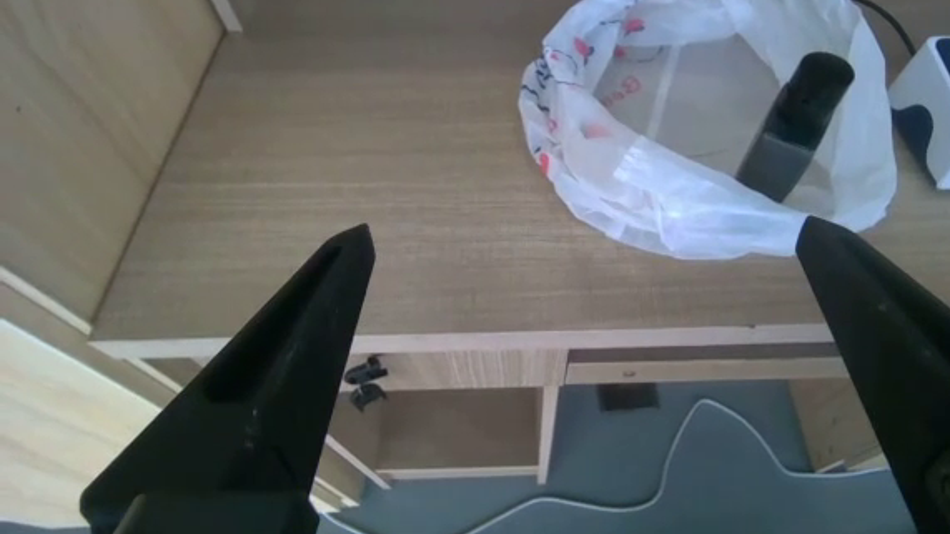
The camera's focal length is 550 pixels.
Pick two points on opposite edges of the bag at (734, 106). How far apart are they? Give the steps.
Actual size ≈ 26.2 cm
Endpoints: (519, 106), (887, 106)
Size in pixels = 887 - 519 = 368 px
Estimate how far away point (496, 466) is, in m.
0.873
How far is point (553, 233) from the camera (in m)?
0.406
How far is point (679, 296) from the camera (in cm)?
38.1
